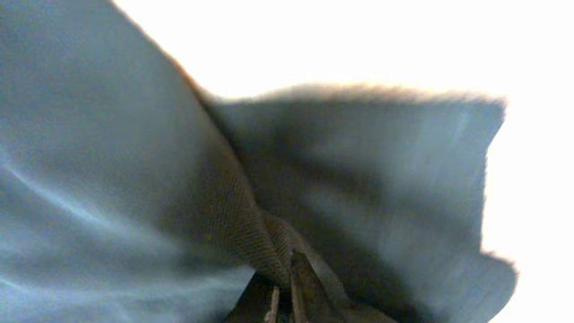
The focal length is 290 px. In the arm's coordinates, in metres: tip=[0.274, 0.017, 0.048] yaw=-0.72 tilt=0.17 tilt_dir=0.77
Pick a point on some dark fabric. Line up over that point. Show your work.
Dark fabric: at (360, 170)
Where the gripper would land: (283, 198)
Offset right in the image: about 0.033 m
Offset up in the image: about 0.022 m
Image right, in the arm's axes = (cos(yaw), sin(yaw)) = (cos(-0.72), sin(-0.72)) = (0.752, -0.659)
Image up, in the arm's axes = (-sin(yaw), cos(yaw)) = (0.659, 0.752)
Move = offset right * image right + offset up * image up = 0.033 * (0.752, -0.659) + 0.022 * (0.659, 0.752) = (0.039, -0.005) m
Goal = tip + move = (0.274, 0.017) + (0.039, -0.005) = (0.313, 0.012) m
Distance to move = sqrt(0.039^2 + (-0.005)^2) = 0.039 m
Already lined up (within 0.02 m)? 0.039 >= 0.02, so no
